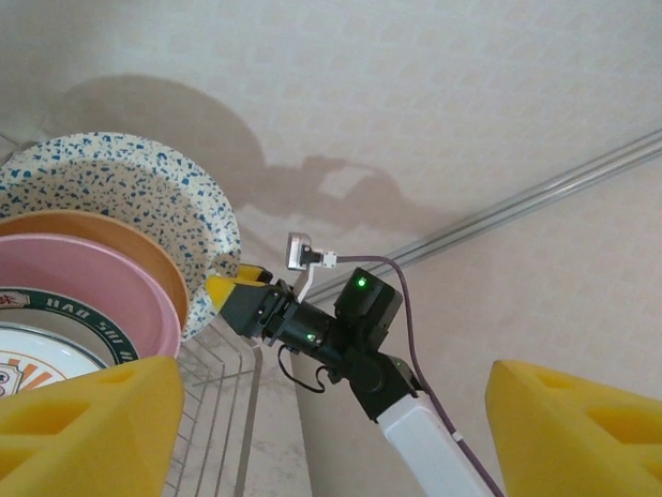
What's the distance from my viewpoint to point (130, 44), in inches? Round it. about 18 in
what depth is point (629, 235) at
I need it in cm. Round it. about 76 cm
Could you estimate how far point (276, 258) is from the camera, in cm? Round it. about 88 cm
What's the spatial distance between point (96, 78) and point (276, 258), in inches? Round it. about 19 in
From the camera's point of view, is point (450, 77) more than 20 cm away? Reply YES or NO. YES
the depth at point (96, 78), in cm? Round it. about 48 cm
